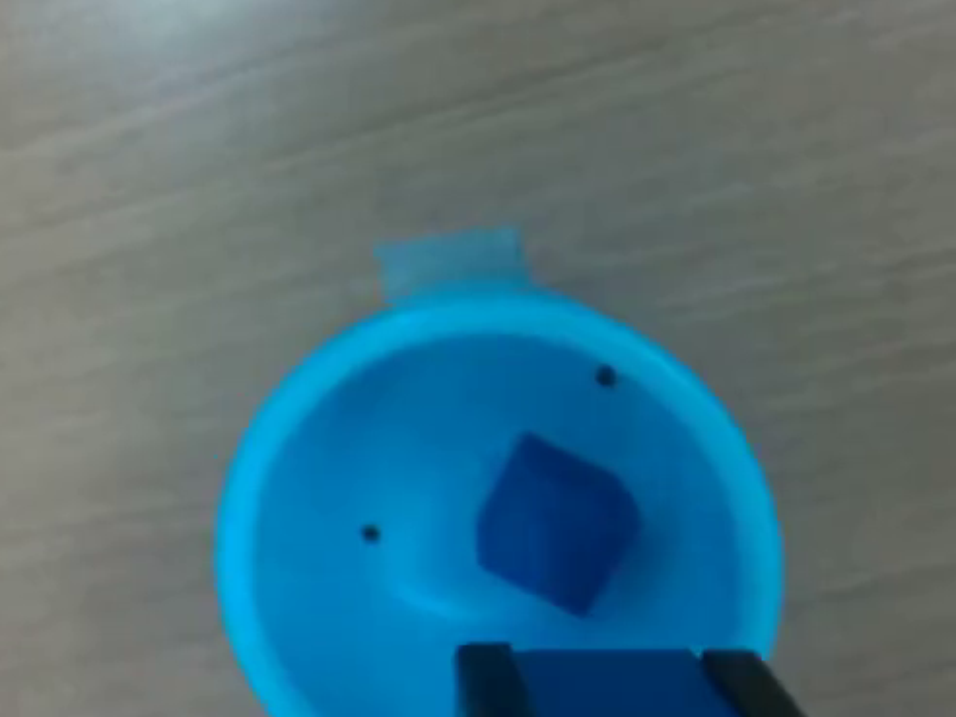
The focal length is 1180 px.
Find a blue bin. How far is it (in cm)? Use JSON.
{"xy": [354, 583], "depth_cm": 27.2}
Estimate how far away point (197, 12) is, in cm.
27.1
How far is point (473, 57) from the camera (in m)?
0.27
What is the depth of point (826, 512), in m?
0.28
